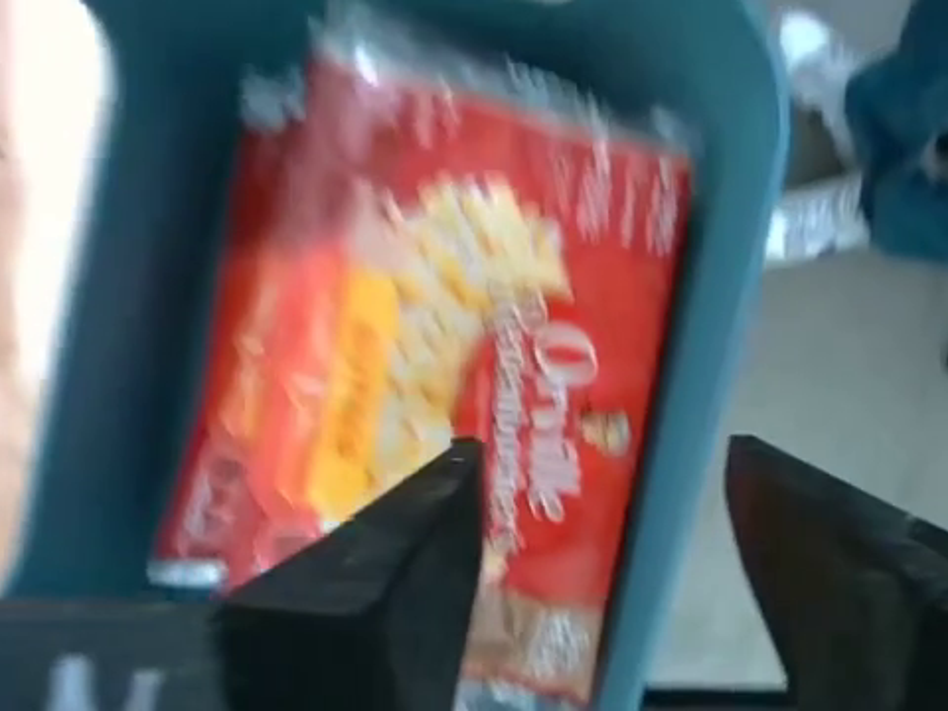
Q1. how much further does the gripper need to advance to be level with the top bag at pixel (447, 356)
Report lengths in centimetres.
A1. 6.6

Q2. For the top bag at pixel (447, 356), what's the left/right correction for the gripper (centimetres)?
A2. 3.8 left

